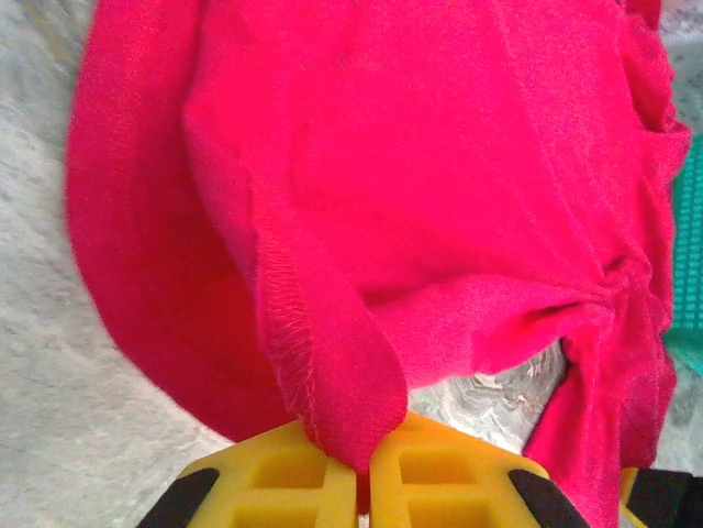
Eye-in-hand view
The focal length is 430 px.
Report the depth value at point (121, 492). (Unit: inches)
Roughly 6.3 in.
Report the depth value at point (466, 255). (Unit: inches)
Roughly 11.0 in.
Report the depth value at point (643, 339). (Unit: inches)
Roughly 16.3 in.
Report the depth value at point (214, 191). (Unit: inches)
Roughly 6.3 in.
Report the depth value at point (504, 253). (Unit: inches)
Roughly 11.9 in.
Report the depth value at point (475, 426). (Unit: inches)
Roughly 11.4 in.
